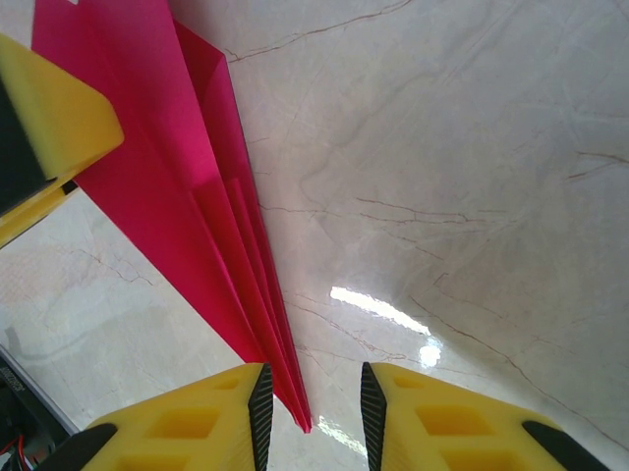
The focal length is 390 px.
Question: From this vantage point, how far off is point 416,394? Use inches.
Answer: 2.8 inches

Question: How much distance separates the camera from point 355,305? Use inches.
Answer: 4.7 inches

Question: what depth is point 157,387 at
Use inches.
Answer: 8.0 inches

Question: So is point 219,427 further from the camera than 6.1 inches, would you say? True or false?
Answer: false

Question: Camera-to-point 92,292 range? Use inches.
Answer: 9.1 inches

Question: What's the distance from my viewpoint to point 423,85? Use inches.
Answer: 3.7 inches

